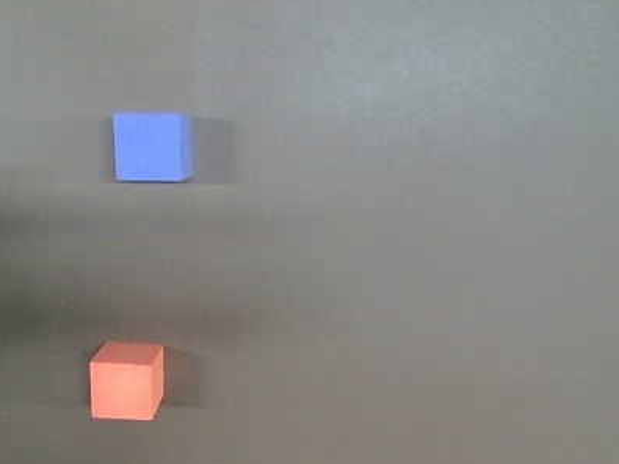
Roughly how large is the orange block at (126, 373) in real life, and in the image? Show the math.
Physical size ≈ 7.8 cm
Edges: (126, 344), (126, 419)
Size in the image = 419 − 344 = 75 px
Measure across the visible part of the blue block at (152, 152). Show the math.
Physical size ≈ 5.9 cm
Edges: (152, 113), (152, 181)
Size in the image = 181 − 113 = 68 px
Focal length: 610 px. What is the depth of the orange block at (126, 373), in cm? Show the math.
Depth = focal length × physical size / size in the image = 610 × 7.8 / 75 = 63.4 cm
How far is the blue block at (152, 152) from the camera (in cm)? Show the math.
Depth = focal length × physical size / size in the image = 610 × 5.9 / 68 = 52.9 cm
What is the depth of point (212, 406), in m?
0.67
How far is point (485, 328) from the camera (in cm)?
64.6
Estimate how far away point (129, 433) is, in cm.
68.2
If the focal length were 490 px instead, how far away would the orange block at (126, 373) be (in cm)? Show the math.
Depth = focal length × physical size / size in the image = 490 × 7.8 / 75 = 51.0 cm
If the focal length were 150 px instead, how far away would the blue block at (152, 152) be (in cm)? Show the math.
Depth = focal length × physical size / size in the image = 150 × 5.9 / 68 = 13.0 cm
